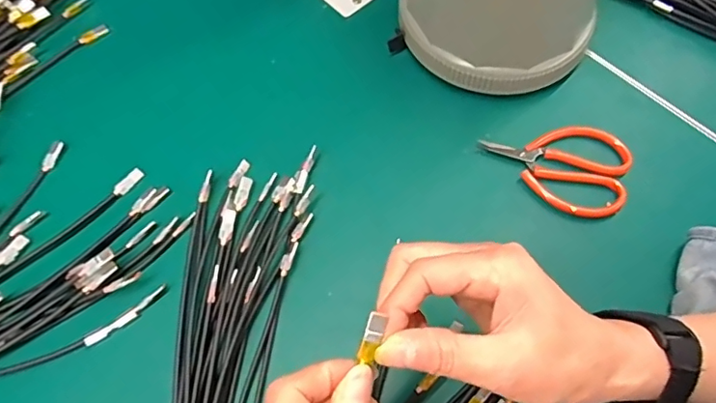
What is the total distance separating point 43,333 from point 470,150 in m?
0.32

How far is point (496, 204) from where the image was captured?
0.41m

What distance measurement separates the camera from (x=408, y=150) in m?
0.42

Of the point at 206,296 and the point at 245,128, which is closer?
the point at 206,296

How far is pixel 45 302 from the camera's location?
15.53 inches

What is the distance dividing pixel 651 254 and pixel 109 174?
0.41 meters

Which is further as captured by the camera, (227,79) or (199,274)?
(227,79)

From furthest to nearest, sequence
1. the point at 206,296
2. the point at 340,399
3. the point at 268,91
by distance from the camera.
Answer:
the point at 268,91, the point at 206,296, the point at 340,399

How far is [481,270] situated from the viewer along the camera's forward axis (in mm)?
226

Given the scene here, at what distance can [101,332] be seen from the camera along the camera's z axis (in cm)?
38.3

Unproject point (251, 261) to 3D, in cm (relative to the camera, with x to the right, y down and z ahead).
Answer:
(-7.2, 4.1, 38.8)

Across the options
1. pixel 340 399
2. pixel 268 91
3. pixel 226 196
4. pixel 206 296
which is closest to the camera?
pixel 340 399

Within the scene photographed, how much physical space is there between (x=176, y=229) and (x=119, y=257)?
0.04 m

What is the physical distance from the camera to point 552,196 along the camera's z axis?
38.6 centimetres

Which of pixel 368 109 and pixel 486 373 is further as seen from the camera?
pixel 368 109

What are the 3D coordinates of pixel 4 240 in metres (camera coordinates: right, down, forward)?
(-0.245, 0.027, 0.418)

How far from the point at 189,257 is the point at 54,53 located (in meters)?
0.23

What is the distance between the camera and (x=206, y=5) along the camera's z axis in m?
0.50

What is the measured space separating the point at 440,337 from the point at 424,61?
27.4 cm

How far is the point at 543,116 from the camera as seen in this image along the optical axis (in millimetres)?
432

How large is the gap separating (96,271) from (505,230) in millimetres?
284

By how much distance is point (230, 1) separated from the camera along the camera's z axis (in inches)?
19.59

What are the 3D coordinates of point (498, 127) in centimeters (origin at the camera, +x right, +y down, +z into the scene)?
(11.4, -6.0, 42.3)
